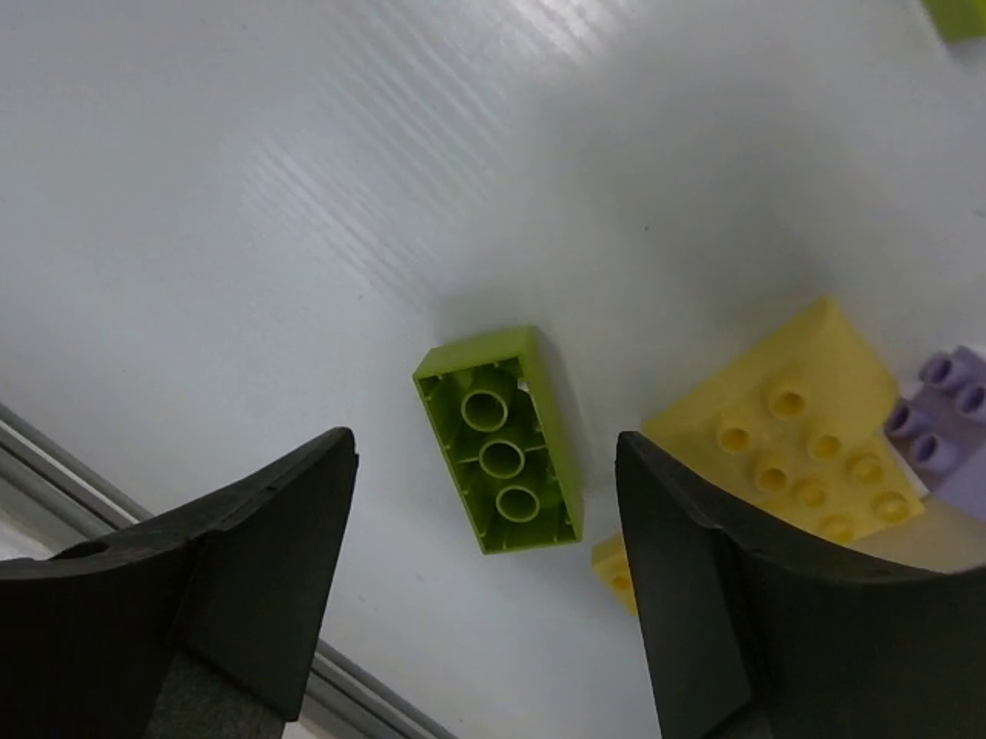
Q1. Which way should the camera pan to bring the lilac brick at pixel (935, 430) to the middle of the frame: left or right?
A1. right

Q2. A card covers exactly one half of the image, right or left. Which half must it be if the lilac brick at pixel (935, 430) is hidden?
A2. right

